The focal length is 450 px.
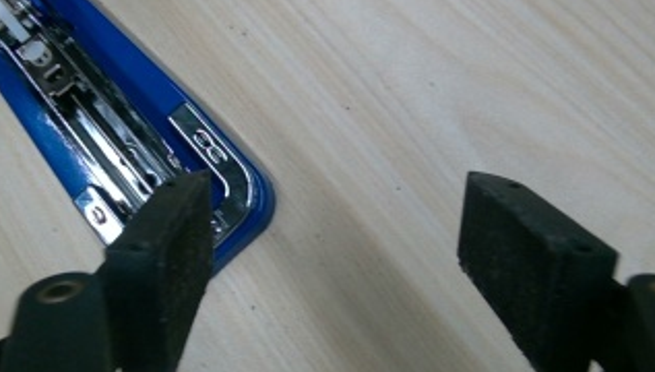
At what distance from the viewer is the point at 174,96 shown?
0.159m

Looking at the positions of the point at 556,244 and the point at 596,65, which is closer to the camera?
the point at 556,244

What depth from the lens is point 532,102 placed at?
0.166 meters

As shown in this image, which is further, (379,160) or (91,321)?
(379,160)

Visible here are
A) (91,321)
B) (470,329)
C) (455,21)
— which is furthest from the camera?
(455,21)

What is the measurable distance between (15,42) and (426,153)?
0.487ft

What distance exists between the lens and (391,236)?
159 mm

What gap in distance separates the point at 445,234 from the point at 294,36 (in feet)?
0.308

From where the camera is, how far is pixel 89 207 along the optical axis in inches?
5.84

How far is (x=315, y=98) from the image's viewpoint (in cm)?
16.9

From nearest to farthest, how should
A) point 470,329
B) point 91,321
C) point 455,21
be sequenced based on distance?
point 91,321, point 470,329, point 455,21

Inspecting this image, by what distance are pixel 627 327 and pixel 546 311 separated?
0.035 ft

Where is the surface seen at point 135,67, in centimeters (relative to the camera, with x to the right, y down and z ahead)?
(-7.3, -4.5, 16.4)

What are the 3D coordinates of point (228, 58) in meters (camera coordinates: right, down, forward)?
(-0.039, -0.050, 0.174)

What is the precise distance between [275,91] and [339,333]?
0.091 meters

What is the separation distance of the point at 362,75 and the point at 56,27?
0.367 ft

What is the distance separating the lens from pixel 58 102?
144mm

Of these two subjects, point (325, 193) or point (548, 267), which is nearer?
point (548, 267)

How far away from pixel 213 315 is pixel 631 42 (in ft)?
0.590

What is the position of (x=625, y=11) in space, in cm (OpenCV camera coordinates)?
(11.0, -6.5, 17.1)

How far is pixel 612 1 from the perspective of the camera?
17.2 centimetres

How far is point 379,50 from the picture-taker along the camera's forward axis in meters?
0.172

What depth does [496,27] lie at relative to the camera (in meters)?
0.172
